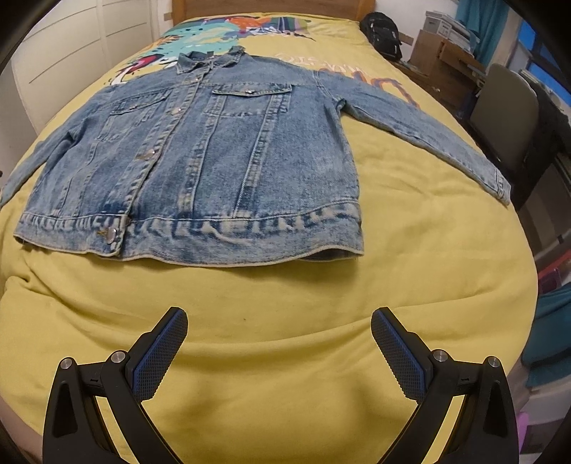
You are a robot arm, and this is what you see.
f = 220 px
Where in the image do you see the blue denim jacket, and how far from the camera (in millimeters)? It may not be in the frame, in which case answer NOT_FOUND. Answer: (214, 150), 219 mm
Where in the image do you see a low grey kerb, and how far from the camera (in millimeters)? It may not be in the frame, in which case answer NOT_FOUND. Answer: NOT_FOUND
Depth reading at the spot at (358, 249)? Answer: 160 mm
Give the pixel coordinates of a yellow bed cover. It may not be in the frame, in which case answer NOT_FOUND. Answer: (285, 321)
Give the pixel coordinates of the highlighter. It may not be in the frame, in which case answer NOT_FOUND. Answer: NOT_FOUND
